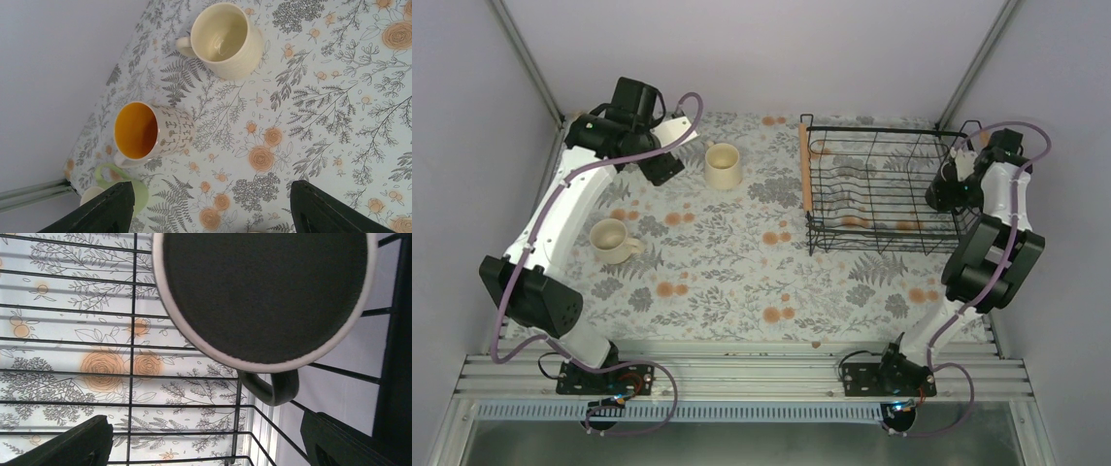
**Question:** Tell me whether the tall cream cup at (226, 39) is left or right of the end effector.
**Answer:** right

**Question:** Tell me whether the pale green cup at (140, 195) is left or right of the end effector.
**Answer:** left

**Question:** Does the TCP fall short of the tall cream cup at (226, 39) after 100 mm along its heading? True or false?
**Answer:** true

